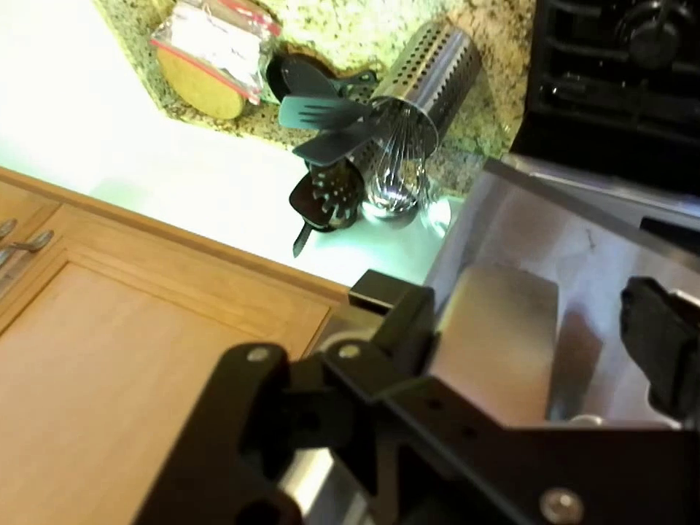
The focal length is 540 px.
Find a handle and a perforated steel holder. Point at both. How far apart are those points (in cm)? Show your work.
Handle: at (20, 246), depth ≈ 55.5 cm
Perforated steel holder: at (432, 75), depth ≈ 76.7 cm
Gap across the image ≈ 49.6 cm
Depth gap = 76.7 − 55.5 = 21.2 cm
Distance = √(gap across the image² + depth gap²) = √(49.6² + 21.2²) = 53.9 cm
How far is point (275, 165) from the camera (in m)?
1.086
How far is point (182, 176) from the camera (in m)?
1.090
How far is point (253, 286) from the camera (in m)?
0.511
